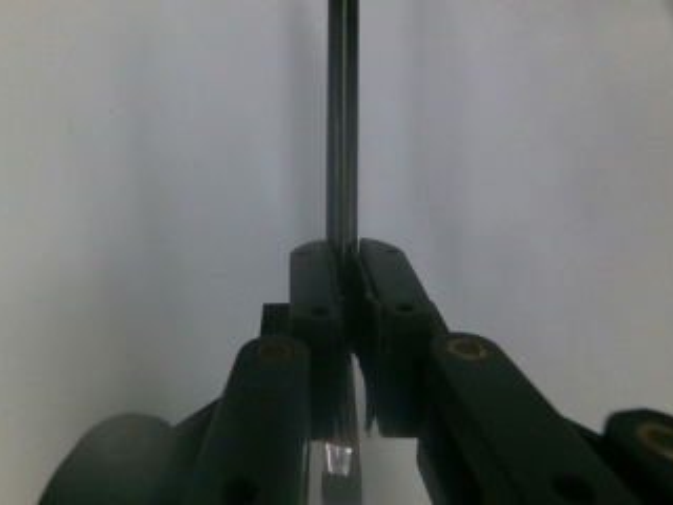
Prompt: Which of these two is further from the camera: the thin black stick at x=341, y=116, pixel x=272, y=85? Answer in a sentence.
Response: It would be pixel x=272, y=85.

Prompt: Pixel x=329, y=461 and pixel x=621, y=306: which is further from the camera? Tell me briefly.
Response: Pixel x=621, y=306.

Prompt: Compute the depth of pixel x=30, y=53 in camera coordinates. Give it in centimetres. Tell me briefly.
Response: Looks like 15.7 cm.

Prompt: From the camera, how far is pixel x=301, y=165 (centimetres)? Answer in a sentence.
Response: That's 15.5 cm.

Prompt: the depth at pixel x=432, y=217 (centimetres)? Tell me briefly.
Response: Looks like 15.4 cm.

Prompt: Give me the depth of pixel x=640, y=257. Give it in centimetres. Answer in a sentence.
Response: I'd estimate 15.4 cm.

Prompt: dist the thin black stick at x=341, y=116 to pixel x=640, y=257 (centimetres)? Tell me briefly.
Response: approx 11.8 cm

